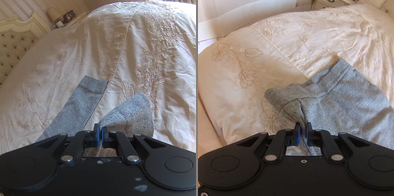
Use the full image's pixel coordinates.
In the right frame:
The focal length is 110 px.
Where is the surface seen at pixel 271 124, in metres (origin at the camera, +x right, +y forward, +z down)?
(-0.056, 0.247, 0.059)

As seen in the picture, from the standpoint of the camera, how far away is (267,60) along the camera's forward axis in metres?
0.30

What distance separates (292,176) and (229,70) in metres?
0.31

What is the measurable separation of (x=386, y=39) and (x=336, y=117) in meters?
0.83

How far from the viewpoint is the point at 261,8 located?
84.8 centimetres

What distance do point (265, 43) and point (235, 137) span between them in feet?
0.94

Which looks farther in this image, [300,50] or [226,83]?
[300,50]

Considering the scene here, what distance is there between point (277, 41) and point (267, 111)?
231 mm

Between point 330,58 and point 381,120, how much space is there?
269 mm

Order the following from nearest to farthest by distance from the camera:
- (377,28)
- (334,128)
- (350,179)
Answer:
(350,179) → (334,128) → (377,28)

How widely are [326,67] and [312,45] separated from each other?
96 mm

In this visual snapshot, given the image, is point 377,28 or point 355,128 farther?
point 377,28

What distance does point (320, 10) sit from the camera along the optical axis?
1.700 feet

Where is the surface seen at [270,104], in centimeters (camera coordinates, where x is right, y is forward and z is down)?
(-6.1, 26.2, 1.6)

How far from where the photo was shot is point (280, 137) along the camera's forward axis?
86 millimetres

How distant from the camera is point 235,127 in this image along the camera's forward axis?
9.01 inches

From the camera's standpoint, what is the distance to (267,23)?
349 mm

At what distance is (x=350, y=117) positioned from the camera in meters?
0.27

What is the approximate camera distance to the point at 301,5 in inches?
46.11

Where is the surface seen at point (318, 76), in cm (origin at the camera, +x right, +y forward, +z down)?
(6.6, 31.9, -6.2)

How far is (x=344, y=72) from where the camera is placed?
316 mm

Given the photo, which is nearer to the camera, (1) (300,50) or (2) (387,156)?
(2) (387,156)

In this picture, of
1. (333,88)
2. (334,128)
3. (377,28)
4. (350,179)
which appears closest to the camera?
(350,179)
